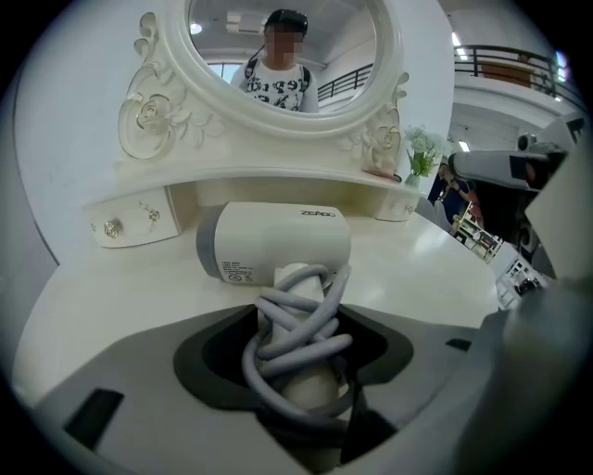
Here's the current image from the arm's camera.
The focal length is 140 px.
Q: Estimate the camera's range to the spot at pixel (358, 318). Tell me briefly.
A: 6.4 centimeters.
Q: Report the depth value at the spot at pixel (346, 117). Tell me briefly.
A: 23.5 centimeters.
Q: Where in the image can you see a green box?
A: I can't tell, because I don't see any green box.
